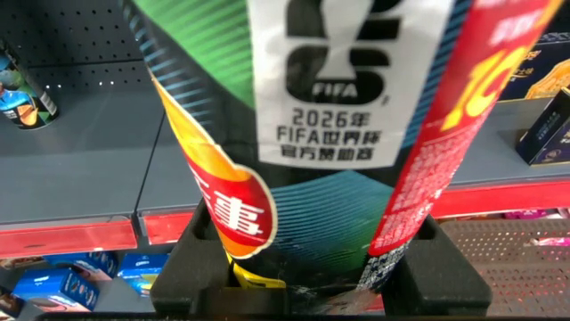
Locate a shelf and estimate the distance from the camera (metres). (79, 178), 0.388 metres
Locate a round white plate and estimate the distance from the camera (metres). not in this picture
